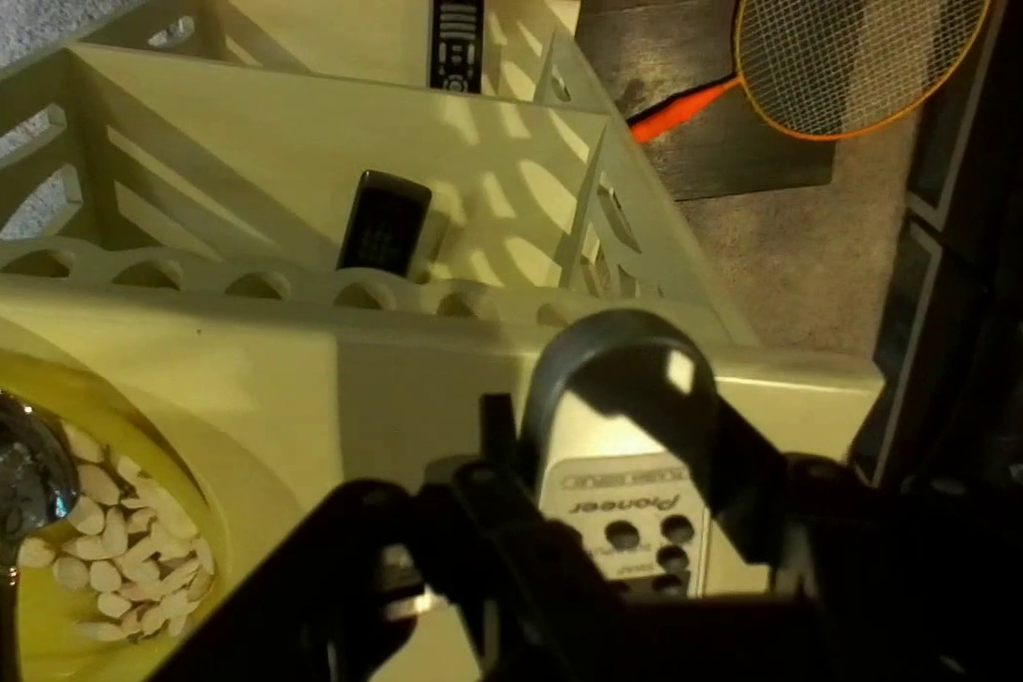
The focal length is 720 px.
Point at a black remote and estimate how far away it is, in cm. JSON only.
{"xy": [393, 199], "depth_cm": 53.0}
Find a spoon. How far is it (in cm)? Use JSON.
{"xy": [0, 457], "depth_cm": 22.0}
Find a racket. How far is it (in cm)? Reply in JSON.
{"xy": [842, 60], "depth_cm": 90.4}
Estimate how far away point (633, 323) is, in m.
0.145
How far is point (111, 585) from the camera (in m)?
0.267
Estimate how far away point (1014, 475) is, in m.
1.370
